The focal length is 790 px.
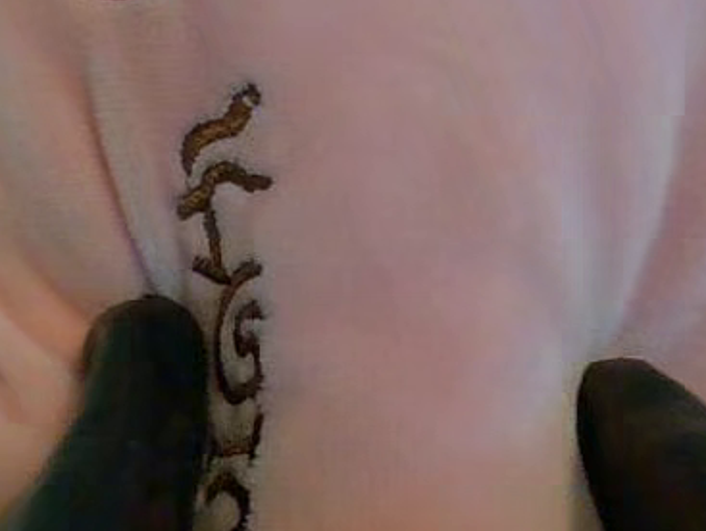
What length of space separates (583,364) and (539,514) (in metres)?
0.02

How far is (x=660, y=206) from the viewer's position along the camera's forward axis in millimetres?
96

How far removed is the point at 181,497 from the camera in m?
0.08

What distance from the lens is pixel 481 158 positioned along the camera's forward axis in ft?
0.28

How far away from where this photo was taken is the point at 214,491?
0.08 meters

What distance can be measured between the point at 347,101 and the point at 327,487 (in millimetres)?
42

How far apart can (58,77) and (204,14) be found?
0.02 m

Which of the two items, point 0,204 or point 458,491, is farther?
point 0,204

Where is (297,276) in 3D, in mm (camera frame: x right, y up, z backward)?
(-6, -1, -88)

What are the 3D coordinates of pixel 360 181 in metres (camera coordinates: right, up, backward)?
(0.001, 0.009, -0.088)

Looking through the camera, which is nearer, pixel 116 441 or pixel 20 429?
pixel 116 441

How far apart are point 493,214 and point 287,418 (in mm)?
31

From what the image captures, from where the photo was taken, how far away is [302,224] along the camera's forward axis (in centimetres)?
8.9

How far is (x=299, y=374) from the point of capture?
0.277 feet

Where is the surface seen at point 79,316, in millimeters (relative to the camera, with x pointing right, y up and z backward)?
(-36, -7, -102)

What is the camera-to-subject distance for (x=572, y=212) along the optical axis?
8.9 centimetres

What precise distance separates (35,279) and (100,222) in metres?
0.01

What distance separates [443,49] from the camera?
0.09 m

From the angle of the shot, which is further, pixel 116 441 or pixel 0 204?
pixel 0 204

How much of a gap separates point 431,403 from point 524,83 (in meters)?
0.04

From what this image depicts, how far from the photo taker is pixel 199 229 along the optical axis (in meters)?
0.10
